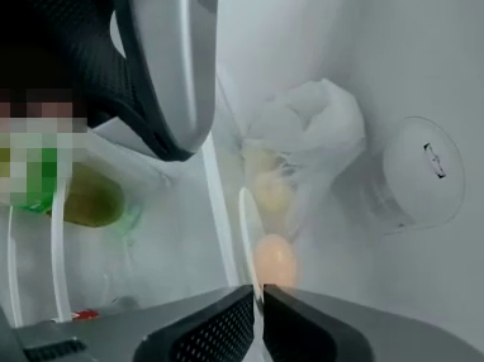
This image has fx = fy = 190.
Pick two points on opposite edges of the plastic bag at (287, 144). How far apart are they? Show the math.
True span ≈ 16.1 cm
Edge pixels: (254, 118), (333, 181)
Apparent span = sqrt((333 - 254)^2 + (181 - 118)^2) = 101 px
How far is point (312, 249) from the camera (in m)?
0.371
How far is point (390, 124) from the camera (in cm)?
19.6
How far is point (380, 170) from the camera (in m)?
0.239
